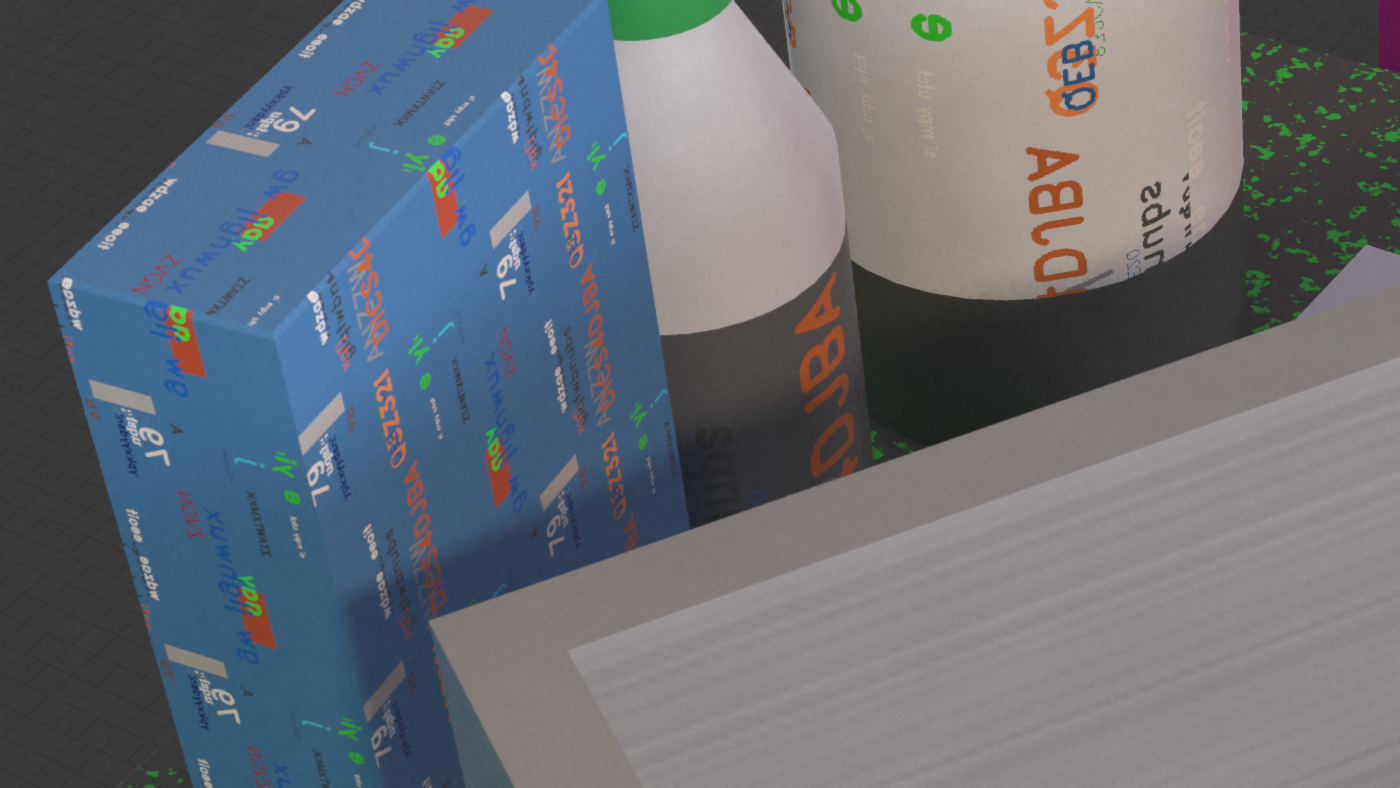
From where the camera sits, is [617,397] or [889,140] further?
[889,140]

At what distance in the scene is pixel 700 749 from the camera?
44.4 centimetres

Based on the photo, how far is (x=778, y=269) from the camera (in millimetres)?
599

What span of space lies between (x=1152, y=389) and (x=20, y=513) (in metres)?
1.842

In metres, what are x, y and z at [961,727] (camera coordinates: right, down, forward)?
(0.034, 0.043, 0.459)

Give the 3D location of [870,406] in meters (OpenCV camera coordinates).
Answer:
(0.035, 0.003, 0.723)

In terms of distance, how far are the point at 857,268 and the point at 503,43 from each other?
0.630 feet

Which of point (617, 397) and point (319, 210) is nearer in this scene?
point (319, 210)

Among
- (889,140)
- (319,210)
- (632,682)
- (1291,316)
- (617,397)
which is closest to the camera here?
(632,682)

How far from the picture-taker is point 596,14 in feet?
1.729

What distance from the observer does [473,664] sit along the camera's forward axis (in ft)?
1.399

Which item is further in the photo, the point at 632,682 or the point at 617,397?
the point at 617,397

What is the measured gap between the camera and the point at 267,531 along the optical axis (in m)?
0.498

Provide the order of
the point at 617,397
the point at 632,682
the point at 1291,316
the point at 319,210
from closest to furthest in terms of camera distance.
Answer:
1. the point at 632,682
2. the point at 319,210
3. the point at 617,397
4. the point at 1291,316

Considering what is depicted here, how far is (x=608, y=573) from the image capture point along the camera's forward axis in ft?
1.432

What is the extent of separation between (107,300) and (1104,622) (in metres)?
0.141

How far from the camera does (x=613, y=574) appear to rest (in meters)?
0.436

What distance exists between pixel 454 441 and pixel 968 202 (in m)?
0.182

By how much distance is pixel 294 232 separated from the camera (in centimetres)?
48.9

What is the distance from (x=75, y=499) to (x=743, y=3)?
658 mm

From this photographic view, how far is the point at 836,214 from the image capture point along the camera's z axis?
0.609 meters

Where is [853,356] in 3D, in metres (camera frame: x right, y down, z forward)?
(0.027, -0.007, 0.629)

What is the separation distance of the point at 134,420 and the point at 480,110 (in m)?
0.066
